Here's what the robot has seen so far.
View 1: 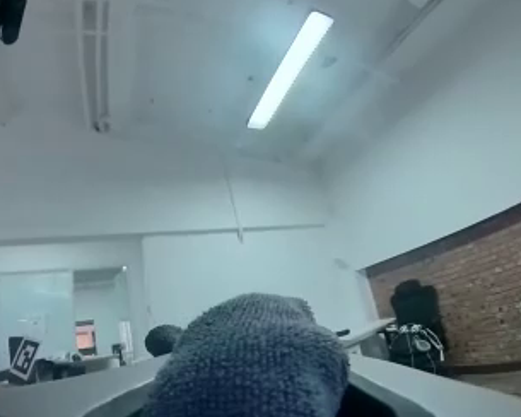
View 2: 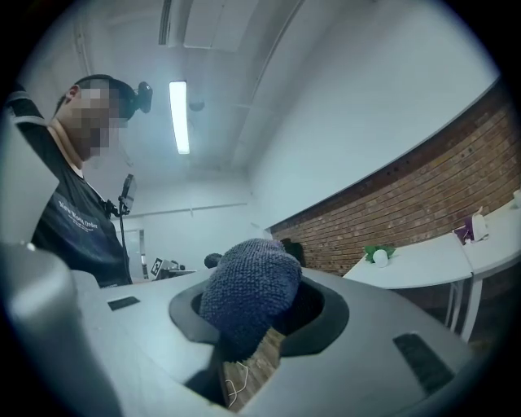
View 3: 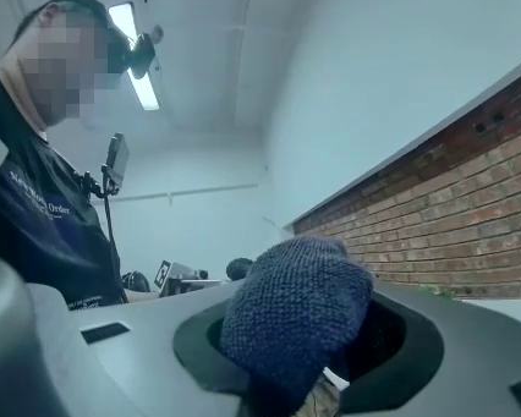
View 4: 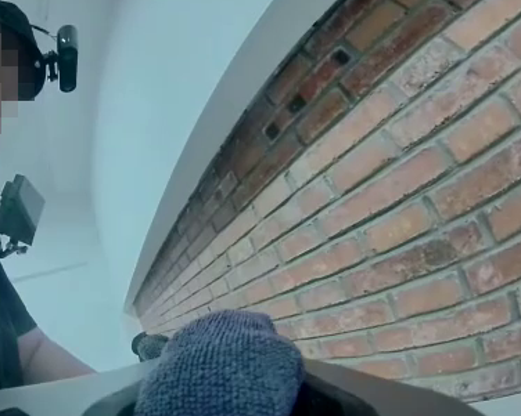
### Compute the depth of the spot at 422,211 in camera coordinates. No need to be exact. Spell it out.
Twenty-nine centimetres.

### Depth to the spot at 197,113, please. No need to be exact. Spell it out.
Forty-two centimetres.

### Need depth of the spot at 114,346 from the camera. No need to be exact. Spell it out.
One hundred sixty-four centimetres.

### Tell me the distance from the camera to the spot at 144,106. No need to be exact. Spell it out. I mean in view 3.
One hundred ninety-six centimetres.

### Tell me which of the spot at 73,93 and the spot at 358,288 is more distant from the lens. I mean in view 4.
The spot at 73,93.

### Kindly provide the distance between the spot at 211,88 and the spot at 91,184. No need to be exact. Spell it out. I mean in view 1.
One hundred seventy centimetres.

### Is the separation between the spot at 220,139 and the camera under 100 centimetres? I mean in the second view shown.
No.

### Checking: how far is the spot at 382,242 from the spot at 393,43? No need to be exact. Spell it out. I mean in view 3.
One hundred six centimetres.

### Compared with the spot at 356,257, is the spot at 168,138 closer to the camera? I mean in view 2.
No.

